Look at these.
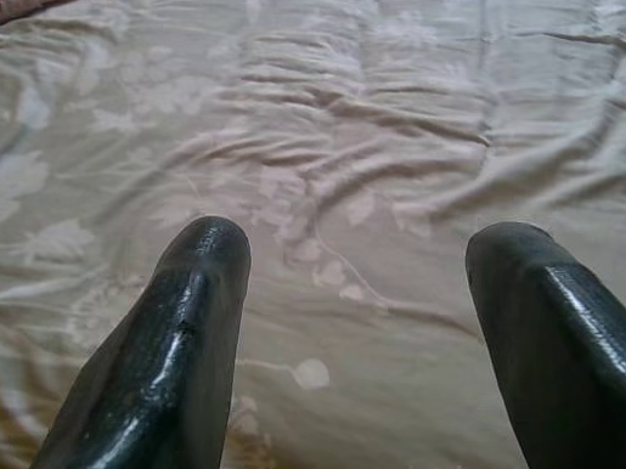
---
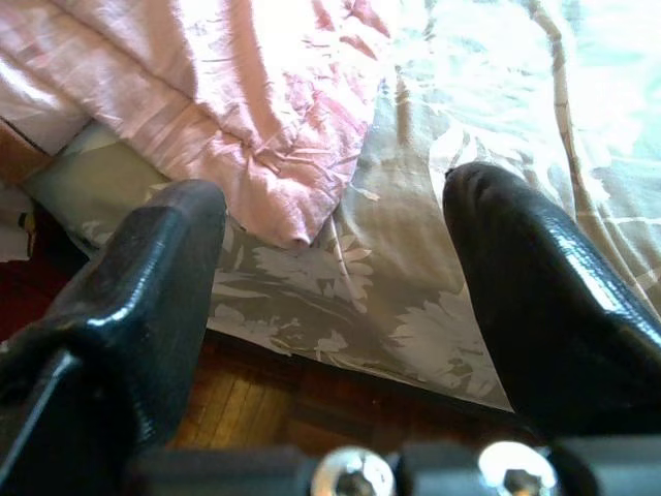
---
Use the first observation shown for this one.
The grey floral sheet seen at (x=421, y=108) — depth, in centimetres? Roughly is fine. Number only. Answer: 48
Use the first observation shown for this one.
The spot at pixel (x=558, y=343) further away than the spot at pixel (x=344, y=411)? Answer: no
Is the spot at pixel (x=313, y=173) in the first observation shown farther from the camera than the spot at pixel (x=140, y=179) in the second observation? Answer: yes
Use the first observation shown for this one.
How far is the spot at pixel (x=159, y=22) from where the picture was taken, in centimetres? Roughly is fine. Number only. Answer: 60
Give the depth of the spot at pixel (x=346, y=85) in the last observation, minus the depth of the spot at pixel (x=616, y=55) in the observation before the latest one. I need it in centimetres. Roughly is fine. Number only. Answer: -21
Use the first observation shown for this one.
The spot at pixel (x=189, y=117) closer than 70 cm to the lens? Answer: yes
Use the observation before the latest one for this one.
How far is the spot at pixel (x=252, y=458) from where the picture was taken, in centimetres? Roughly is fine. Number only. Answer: 29
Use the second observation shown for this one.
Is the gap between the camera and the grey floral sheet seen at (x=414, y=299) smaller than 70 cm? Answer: yes
